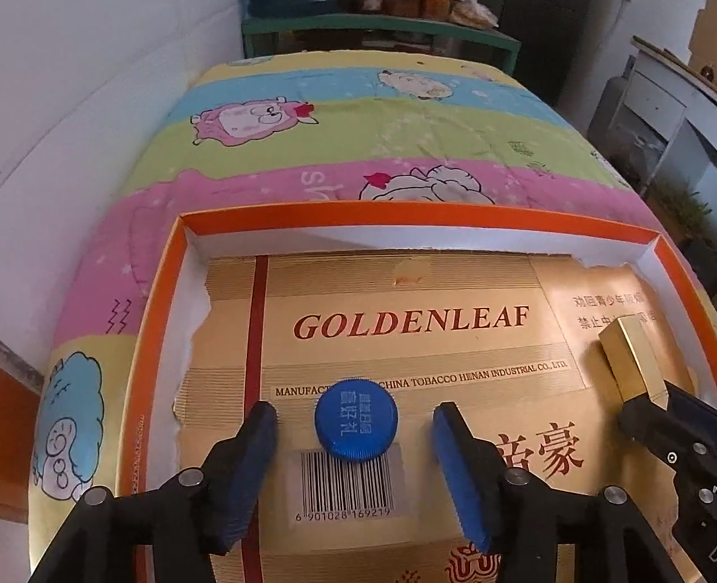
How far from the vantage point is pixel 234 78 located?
37.4cm

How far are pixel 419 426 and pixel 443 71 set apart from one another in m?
0.482

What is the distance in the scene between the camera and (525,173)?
0.250m

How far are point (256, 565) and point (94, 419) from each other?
97 millimetres

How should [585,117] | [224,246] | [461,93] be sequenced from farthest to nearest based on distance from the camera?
[585,117] > [461,93] > [224,246]

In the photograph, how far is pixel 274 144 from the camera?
0.249 m

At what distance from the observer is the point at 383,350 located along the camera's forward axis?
14.2 centimetres

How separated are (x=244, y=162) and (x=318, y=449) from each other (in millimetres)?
205

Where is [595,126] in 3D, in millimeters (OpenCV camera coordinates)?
(1195, -868, 1306)

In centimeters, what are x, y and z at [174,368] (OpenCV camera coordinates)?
(-7.6, 3.1, 12.5)

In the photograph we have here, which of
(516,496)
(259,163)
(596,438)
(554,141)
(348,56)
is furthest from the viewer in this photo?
(348,56)

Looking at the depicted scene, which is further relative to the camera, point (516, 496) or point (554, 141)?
point (554, 141)

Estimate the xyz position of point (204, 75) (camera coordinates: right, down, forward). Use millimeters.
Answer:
(-226, -326, 403)

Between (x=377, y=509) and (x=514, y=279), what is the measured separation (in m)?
0.133

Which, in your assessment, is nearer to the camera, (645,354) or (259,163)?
(645,354)

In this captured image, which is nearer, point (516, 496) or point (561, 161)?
point (516, 496)

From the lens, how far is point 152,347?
0.112 meters

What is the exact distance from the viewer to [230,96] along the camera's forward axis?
326 mm

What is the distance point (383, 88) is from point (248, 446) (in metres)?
0.374

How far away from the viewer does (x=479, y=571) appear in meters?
0.087

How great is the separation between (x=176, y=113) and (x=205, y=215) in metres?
0.266

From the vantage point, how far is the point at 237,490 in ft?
0.240

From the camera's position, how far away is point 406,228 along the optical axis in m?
0.167
